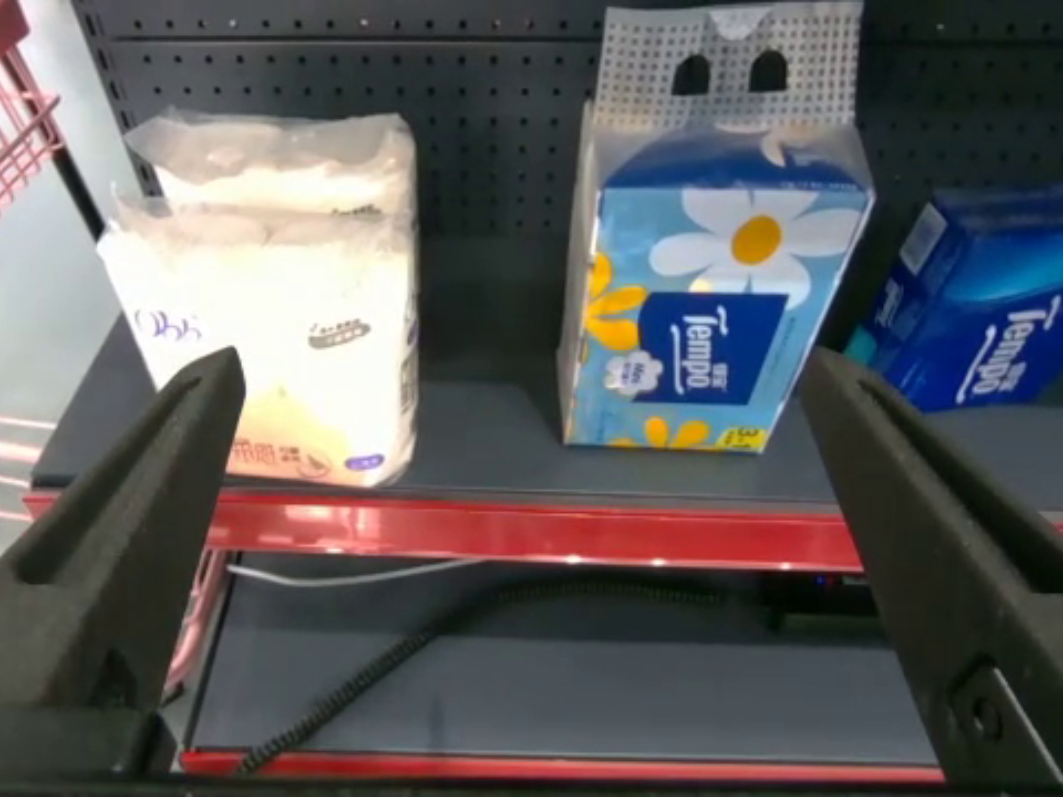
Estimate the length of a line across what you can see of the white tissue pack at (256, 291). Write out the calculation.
Physical size ≈ 22.5 cm
Endpoints: (256, 120), (256, 474)
Size in the image = 474 − 120 = 354 px
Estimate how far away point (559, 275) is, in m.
0.620
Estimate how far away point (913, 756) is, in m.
0.752
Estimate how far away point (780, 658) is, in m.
0.816
